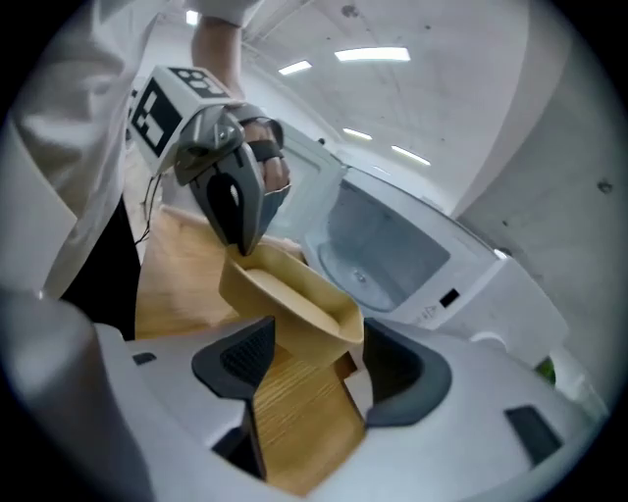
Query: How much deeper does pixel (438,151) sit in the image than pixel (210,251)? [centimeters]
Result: The difference in camera distance, pixel (438,151) minus pixel (210,251), is 271.9 centimeters.
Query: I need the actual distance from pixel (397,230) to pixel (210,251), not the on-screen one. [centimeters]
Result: A straight line from pixel (397,230) to pixel (210,251) would be 49.1 centimeters long.
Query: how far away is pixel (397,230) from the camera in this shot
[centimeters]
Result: Pixel (397,230) is at a depth of 43.0 centimeters.
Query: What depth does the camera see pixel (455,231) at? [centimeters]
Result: In camera coordinates, pixel (455,231) has a depth of 13.2 centimeters.
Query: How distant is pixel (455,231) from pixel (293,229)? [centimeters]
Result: distance from pixel (293,229) to pixel (455,231) is roughly 32.8 centimeters
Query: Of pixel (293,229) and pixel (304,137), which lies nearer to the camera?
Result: Of the two, pixel (293,229) and pixel (304,137), the one nearest the camera is pixel (304,137).
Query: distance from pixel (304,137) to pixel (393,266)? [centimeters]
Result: The estimated distance from pixel (393,266) to pixel (304,137) is 42.1 centimeters.
